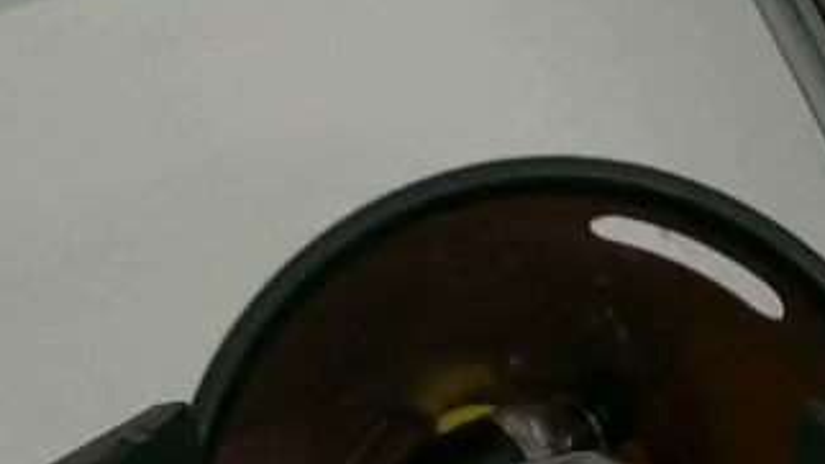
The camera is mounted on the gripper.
lateral offset of the oval handle cutout near (618, 229) from the gripper fingers?
Right: 37 millimeters
How far back from the lens is the oval handle cutout near (618, 229)?
290 millimeters
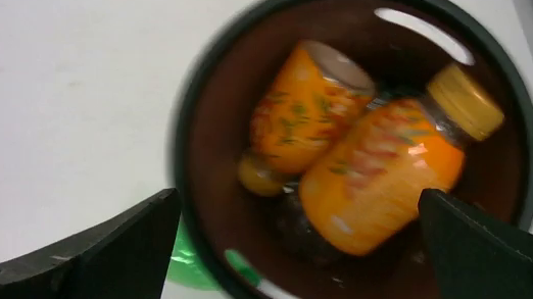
lateral offset of the bottle near (357, 195) from the gripper fingers?
Right: 35 millimeters
How far back from the lens is the bottle near (357, 195)?
239 millimeters
